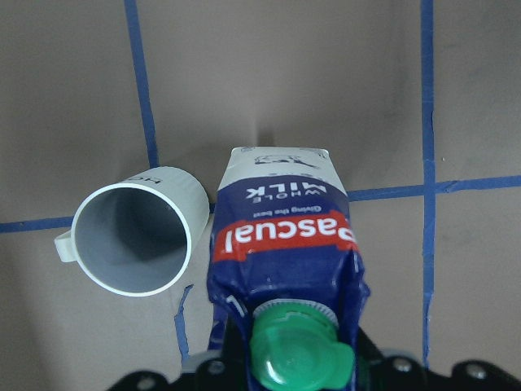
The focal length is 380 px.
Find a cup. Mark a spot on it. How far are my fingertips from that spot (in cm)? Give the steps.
Where the fingertips would meet: pixel (289, 331), depth ~ 16.0 cm
Cup: pixel (133, 236), depth ~ 34.1 cm
Ahead = object depth - fingertip depth = 34.1 - 16.0 = 18.1 cm
Right of the fingertips ~ -12.8 cm
Down from the fingertips ~ -2.1 cm
Total distance = sqrt(ahead**2 + right**2 + down**2) = sqrt(18.1**2 + (-12.8)**2 + (-2.1)**2) = 22.3 cm
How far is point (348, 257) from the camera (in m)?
0.136
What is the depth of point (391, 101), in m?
0.324
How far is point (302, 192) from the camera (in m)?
0.169
